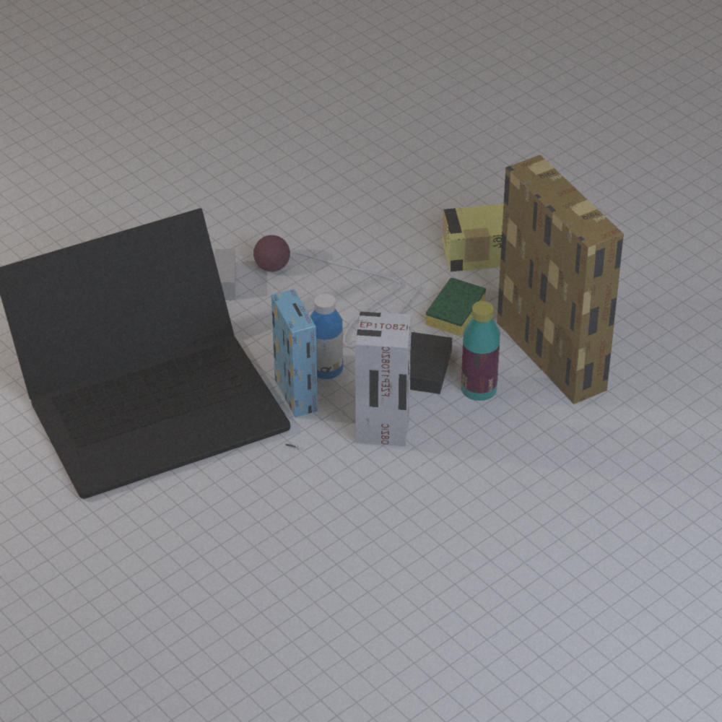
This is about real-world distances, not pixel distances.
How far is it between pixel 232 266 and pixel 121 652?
72.9 cm

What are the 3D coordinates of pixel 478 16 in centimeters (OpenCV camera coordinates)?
(21.0, -61.8, 374.4)

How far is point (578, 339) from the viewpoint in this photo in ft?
9.61

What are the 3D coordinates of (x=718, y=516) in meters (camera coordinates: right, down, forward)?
(0.487, 0.212, 2.852)

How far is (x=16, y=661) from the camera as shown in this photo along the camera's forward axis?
2671 millimetres

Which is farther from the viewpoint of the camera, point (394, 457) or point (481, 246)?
point (481, 246)

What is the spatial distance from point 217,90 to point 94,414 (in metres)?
0.82

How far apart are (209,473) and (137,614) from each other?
10.57 inches

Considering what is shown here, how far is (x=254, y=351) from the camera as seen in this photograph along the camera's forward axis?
10.164 feet

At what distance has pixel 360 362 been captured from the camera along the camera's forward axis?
284.8 centimetres

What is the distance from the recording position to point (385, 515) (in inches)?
112.42

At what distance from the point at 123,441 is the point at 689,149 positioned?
111.6cm

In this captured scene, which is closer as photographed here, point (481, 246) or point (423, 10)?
point (481, 246)

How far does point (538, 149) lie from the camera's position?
11.337 feet

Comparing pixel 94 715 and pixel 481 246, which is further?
pixel 481 246

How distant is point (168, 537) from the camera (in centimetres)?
282.6

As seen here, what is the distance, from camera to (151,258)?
9.985ft
